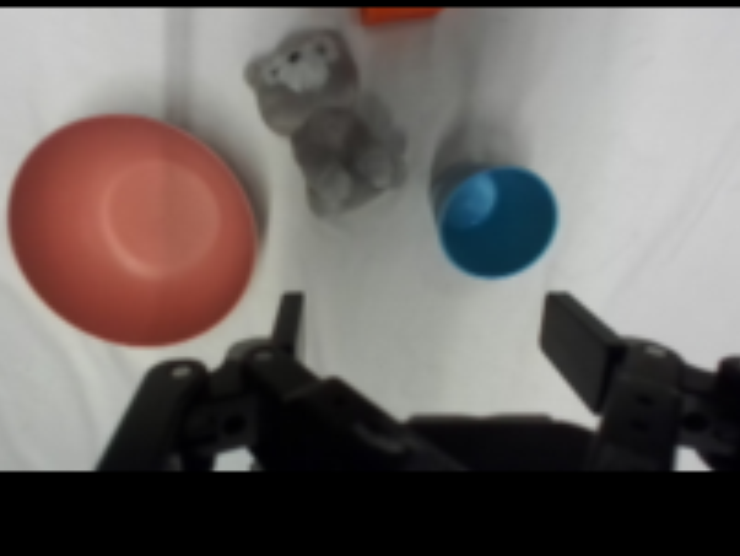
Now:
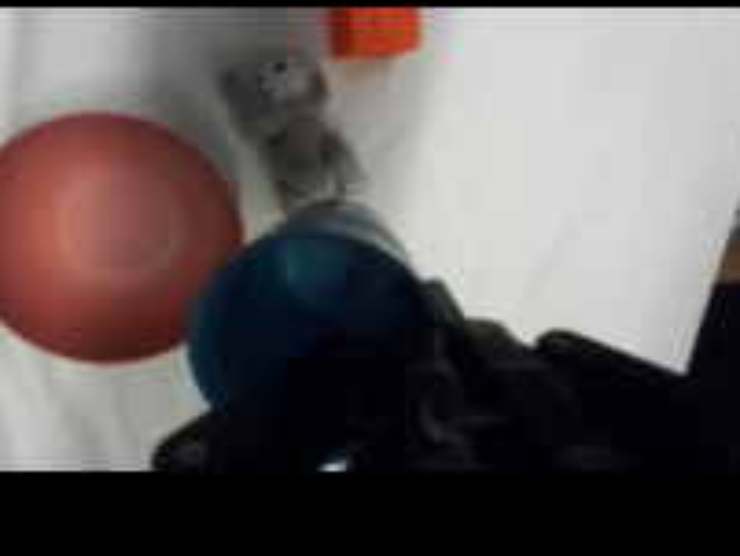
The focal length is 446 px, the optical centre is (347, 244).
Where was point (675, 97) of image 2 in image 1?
out of view
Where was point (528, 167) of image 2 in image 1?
[621, 134]
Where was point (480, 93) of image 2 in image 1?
[550, 45]
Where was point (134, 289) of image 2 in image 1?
[175, 275]
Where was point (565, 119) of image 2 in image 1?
[680, 66]
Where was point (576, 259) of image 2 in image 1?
[695, 249]
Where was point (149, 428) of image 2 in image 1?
hidden
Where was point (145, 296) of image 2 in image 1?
[185, 282]
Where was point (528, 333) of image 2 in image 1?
[620, 336]
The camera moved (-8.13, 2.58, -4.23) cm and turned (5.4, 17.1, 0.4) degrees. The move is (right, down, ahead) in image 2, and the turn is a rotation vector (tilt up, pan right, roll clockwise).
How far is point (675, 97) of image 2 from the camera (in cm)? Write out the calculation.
Same point in image 1: out of view, so can't triangulate
Depth by eye: about 49.8 cm
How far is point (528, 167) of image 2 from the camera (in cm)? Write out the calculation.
Same point in image 1: (621, 134)
Lens distortion: small
Corrected for the turn = (621, 134) rotated by (-5.4, -17.1, -0.4) degrees = (459, 187)
Shift in x = 459 - 528 = -69 px
Pixels from centre = 459 - 347 = 112 px
Depth = (focal length * move right - pixels from centre * move ahead) / shift = (446 * (-8.13) - 112 * (-4.23)) / (-69) = (-3625.98 - (-473.76)) / (-69) = -3152.22 / (-69) = 45.7 cm
